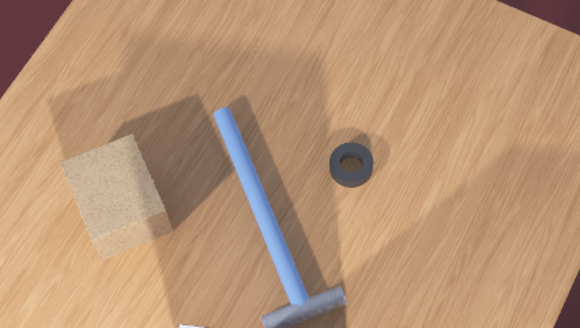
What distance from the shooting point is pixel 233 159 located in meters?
1.530

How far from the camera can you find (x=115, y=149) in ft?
4.858

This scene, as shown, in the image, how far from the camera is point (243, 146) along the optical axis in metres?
1.535

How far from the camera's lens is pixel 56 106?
5.236 ft

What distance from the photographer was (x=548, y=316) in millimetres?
1441

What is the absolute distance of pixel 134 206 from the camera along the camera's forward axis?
144.5 centimetres

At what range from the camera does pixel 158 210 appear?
1441 millimetres

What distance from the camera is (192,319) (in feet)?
4.774

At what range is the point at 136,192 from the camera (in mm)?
1453

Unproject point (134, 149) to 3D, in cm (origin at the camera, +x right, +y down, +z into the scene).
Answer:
(-20.5, -2.0, 148.0)

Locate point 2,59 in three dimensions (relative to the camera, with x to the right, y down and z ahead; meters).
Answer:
(-0.661, -0.241, 2.589)
